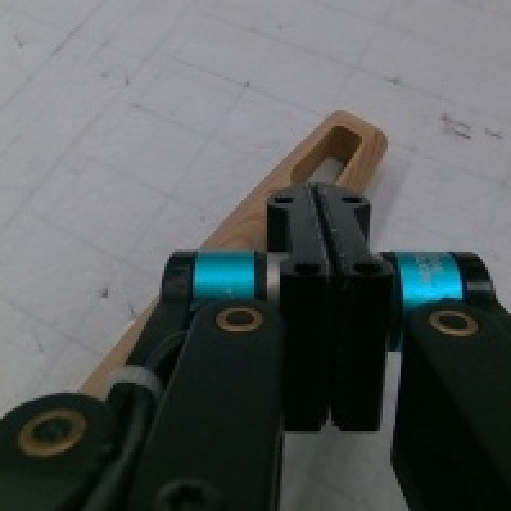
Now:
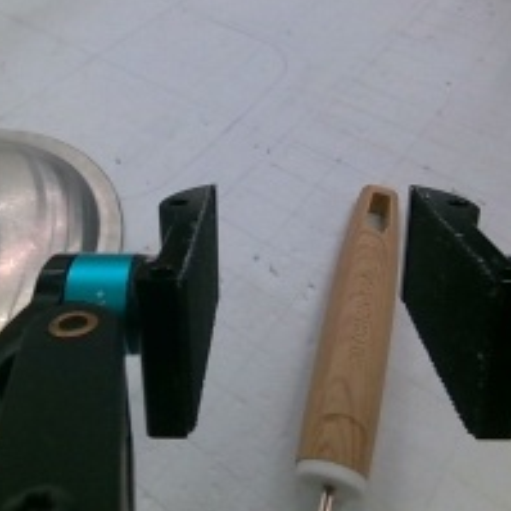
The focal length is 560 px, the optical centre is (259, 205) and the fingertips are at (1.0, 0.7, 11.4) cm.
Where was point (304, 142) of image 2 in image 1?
[188, 58]
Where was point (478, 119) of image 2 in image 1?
out of view
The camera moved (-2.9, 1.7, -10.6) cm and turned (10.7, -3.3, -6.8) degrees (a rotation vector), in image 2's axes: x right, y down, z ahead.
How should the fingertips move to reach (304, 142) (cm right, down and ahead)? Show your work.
In image 1: (188, 58)
Lens distortion: small
Without the rotation = (188, 58) rotated by (-10.7, 3.3, 6.8) degrees = (233, 161)
Disparity in x = 233 - 304 = -71 px
Pixels from centre = 233 - 259 = -26 px
Depth = (focal length · move right - pixels from centre · move ahead) / disparity = (560 · (-2.9) - (-26) · (-10.6)) / (-71) = (-1624 - 275.6) / (-71) = -1899.6 / (-71) = 26.8 cm
Right of the camera = (x - centre x) · depth / focal length = (304 - 259) · 26.8 / 560 = 2.2 cm
Down from the camera = (y - centre y) · depth / focal length = (142 - 205) · 26.8 / 560 = -3.0 cm
Offset = (right, down, depth) - fingertips = (2.2, -3.0, 26.8) - (1.0, 0.7, 11.4) = (1.2, -3.7, 15.4) cm
Is that point where the fingertips would close? no
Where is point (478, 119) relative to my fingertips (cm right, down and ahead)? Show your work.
In image 1: out of view, so can't triangulate
Estimated depth ≈ 28.4 cm
Right of the camera = (x - centre x) · depth / focal length = (478 - 259) · 28.4 / 560 = 11.1 cm
Down from the camera = (y - centre y) · depth / focal length = (119 - 205) · 28.4 / 560 = -4.4 cm
Offset = (right, down, depth) - fingertips = (11.1, -4.4, 28.4) - (1.0, 0.7, 11.4) = (10.1, -5.1, 17.0) cm
Is that point where the fingertips would close? no
